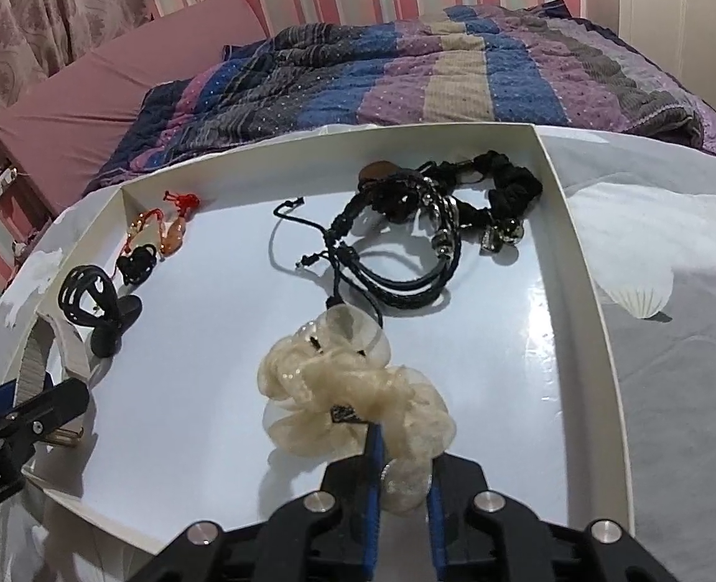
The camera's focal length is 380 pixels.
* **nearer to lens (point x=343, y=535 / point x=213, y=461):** Point x=343, y=535
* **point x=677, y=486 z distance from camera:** 91 mm
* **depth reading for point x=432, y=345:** 157 mm
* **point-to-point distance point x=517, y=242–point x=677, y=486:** 138 mm
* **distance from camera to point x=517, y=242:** 182 mm
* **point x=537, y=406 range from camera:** 129 mm
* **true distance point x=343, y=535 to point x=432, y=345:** 101 mm
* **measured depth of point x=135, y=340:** 203 mm
